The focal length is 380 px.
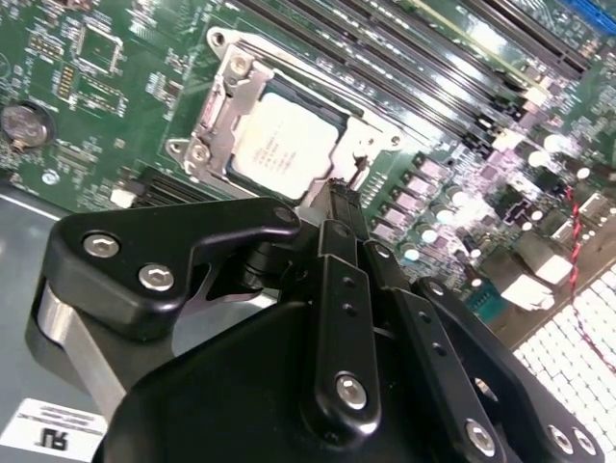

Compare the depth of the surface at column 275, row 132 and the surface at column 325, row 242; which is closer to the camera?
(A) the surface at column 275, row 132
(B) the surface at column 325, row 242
(B) the surface at column 325, row 242
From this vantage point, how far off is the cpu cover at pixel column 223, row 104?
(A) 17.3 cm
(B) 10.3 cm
(A) 17.3 cm
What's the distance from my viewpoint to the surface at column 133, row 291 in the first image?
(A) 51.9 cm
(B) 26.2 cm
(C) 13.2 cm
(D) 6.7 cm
(D) 6.7 cm
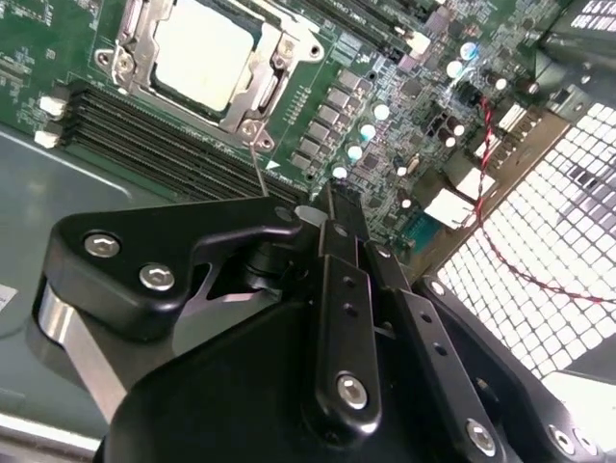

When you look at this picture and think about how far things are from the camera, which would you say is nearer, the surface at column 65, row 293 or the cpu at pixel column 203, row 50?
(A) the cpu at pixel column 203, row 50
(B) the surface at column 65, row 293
(B) the surface at column 65, row 293
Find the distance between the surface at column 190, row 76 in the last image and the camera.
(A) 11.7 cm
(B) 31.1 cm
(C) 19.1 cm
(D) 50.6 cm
(C) 19.1 cm
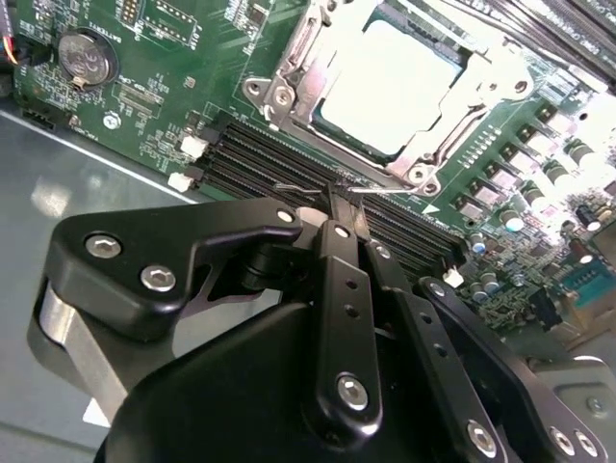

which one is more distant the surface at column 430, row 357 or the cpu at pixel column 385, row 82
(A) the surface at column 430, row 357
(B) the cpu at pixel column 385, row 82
(B) the cpu at pixel column 385, row 82
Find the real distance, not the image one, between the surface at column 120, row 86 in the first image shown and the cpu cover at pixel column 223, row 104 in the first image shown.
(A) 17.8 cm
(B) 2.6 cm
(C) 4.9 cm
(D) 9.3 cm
(C) 4.9 cm
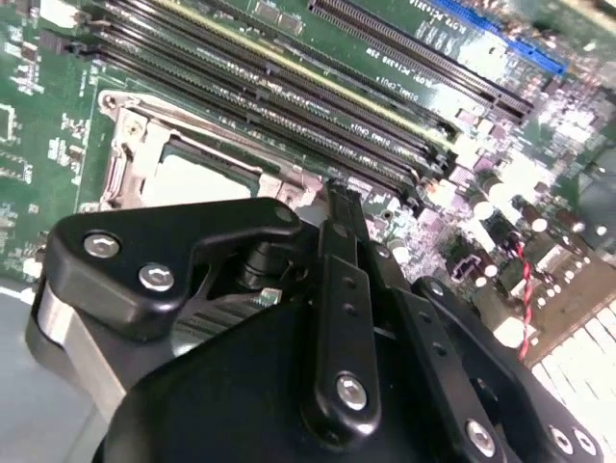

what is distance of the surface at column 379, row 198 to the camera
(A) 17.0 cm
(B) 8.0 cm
(A) 17.0 cm
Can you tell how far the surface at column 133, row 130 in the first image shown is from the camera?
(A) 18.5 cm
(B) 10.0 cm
(A) 18.5 cm
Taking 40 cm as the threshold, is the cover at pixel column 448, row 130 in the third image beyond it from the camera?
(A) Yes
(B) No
(B) No
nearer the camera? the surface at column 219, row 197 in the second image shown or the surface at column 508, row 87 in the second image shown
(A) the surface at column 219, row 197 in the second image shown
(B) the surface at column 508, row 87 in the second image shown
(B) the surface at column 508, row 87 in the second image shown
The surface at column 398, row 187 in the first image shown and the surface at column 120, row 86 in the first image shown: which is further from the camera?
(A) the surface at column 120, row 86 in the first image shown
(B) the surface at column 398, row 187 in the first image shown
(B) the surface at column 398, row 187 in the first image shown
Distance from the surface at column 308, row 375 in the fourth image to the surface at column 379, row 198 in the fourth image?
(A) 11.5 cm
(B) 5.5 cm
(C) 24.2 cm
(A) 11.5 cm
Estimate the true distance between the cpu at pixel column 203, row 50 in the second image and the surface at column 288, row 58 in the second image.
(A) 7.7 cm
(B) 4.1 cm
(B) 4.1 cm
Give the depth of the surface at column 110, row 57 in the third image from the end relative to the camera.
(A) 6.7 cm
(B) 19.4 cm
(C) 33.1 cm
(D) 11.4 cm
(B) 19.4 cm
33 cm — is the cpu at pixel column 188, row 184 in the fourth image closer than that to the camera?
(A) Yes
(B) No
(A) Yes
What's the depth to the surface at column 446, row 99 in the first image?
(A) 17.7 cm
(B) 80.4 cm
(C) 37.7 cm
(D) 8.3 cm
(A) 17.7 cm
